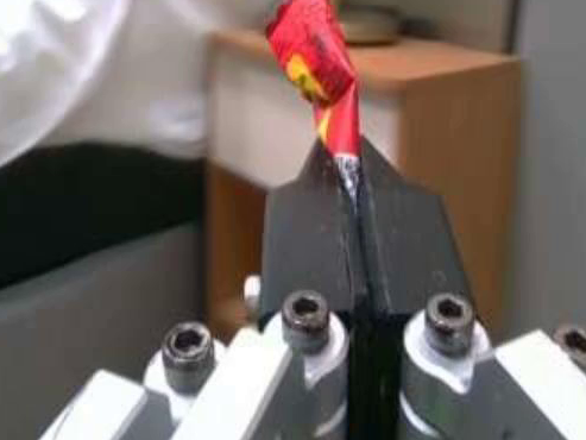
The picture puts the point at (524, 294) at a depth of 948 millimeters.
The straight-line distance between the point at (193, 224) and the point at (579, 127) is 629 millimeters.
The point at (389, 90) and the point at (524, 294) are 425 millimeters apart.
Ranking the point at (159, 118) and the point at (389, 90) by depth, the farther comes out as the point at (159, 118).
The range from the camera to the point at (165, 137) is 903 millimeters.
The point at (193, 224) sits 1012 millimeters from the camera.
